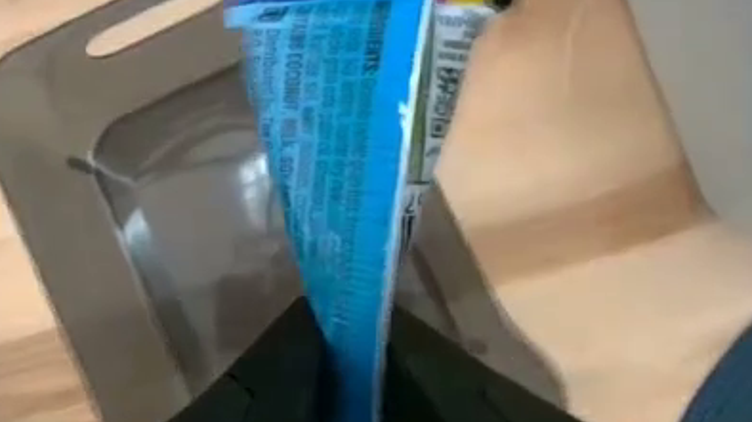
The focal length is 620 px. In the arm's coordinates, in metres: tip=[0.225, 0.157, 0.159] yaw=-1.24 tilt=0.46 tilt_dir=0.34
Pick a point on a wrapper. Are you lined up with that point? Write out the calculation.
Wrapper: pixel (346, 327)
Going straight down, the gripper lands at: (313, 301)
Error right in the picture ≈ -0.002 m
Error up in the picture ≈ 0.002 m
Picture right, in the arm's axes = (cos(yaw), sin(yaw)) = (cos(-1.24), sin(-1.24)) = (0.325, -0.946)
Picture up, in the arm's axes = (-sin(yaw), cos(yaw)) = (0.946, 0.325)
Move = error right * picture right + error up * picture up = -0.002 * (0.325, -0.946) + 0.002 * (0.946, 0.325) = (0.001, 0.003) m
Goal = tip + move = (0.225, 0.157) + (0.001, 0.003) = (0.226, 0.160) m
Length of the move = sqrt(0.001^2 + 0.003^2) = 0.003 m
Lined up (within 0.02 m)? 0.003 < 0.02, so yes
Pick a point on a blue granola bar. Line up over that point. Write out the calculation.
Blue granola bar: pixel (359, 138)
Going straight down, the gripper lands at: (313, 301)
Error right in the picture ≈ -0.001 m
Error up in the picture ≈ 0.026 m
Picture right, in the arm's axes = (cos(yaw), sin(yaw)) = (cos(-1.24), sin(-1.24)) = (0.325, -0.946)
Picture up, in the arm's axes = (-sin(yaw), cos(yaw)) = (0.946, 0.325)
Move = error right * picture right + error up * picture up = -0.001 * (0.325, -0.946) + 0.026 * (0.946, 0.325) = (0.024, 0.009) m
Goal = tip + move = (0.225, 0.157) + (0.024, 0.009) = (0.249, 0.166) m
Length of the move = sqrt(0.024^2 + 0.009^2) = 0.026 m
Lined up before the move (within 0.02 m)? 0.026 >= 0.02, so no
